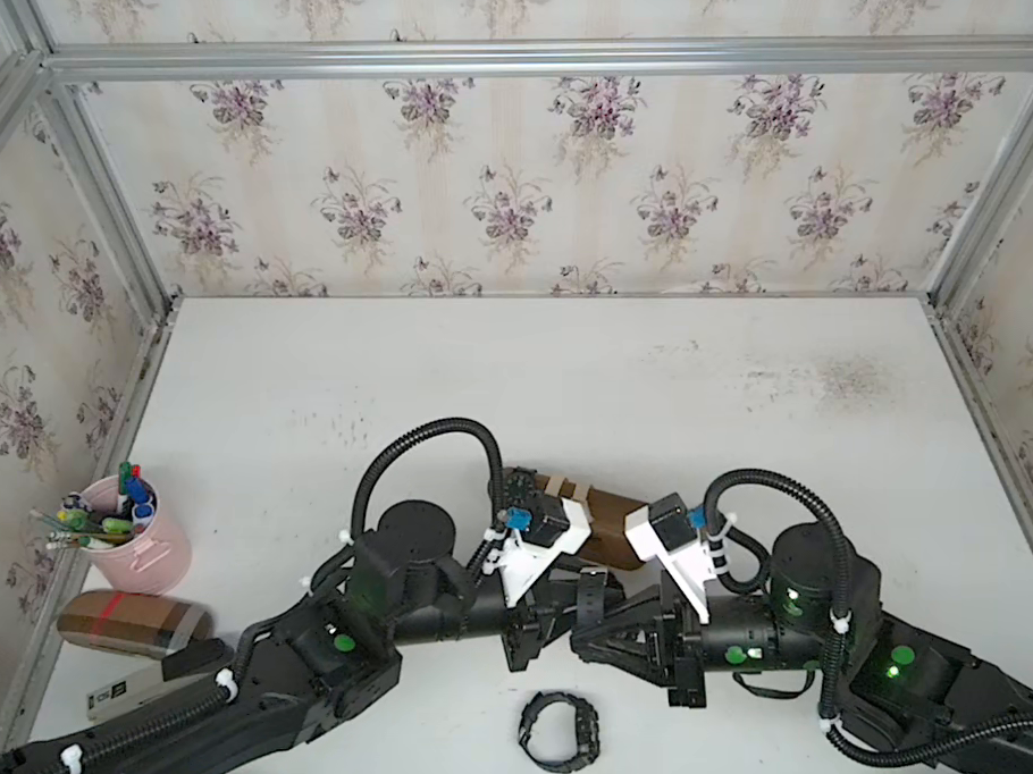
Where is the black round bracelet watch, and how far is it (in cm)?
(587, 747), 78.3 cm
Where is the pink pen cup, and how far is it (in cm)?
(119, 521), 83.9 cm
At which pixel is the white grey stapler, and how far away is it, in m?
(115, 681), 0.842 m
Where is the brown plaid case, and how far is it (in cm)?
(128, 622), 86.6 cm
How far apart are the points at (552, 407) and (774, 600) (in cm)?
53.6
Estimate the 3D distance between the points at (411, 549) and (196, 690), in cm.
15.8
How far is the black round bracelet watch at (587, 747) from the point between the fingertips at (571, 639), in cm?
19.1
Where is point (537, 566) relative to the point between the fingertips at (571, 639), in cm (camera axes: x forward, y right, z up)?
-3.1, -2.7, 6.5
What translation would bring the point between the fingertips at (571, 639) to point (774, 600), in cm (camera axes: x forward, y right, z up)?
-6.8, 14.1, 4.9
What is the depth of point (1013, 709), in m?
0.53
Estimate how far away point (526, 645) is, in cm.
62.5
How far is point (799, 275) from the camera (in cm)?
124.2
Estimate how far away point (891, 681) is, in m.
0.57
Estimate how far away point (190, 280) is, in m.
1.22
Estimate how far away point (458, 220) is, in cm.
115.8
